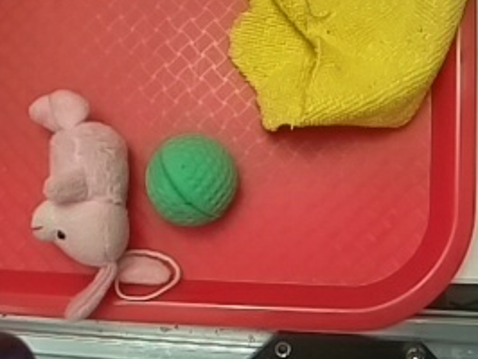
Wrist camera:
(1) Which side of the frame should the arm head for if it wants to touch the pink plush bunny: left or right?
Solution: Left
(2) True or false: from the camera, it is false that the teal-green ball is left of the pink plush bunny?
Solution: True
